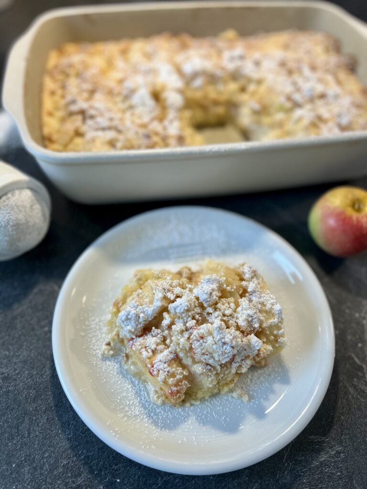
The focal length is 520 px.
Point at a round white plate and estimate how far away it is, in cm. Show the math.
Position in the image: (217, 415)
Edge pixels: (64, 282), (317, 406)
Apparent size = √((317 - 64)² + (406 - 282)²) = 282 px
Actual size ≈ 20.2 cm
Depth = focal length · actual size / apparent size = 520 · 20.2 / 282 = 37.2 cm
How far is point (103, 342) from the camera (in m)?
0.380
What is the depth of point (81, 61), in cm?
50.1
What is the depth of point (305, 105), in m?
0.486
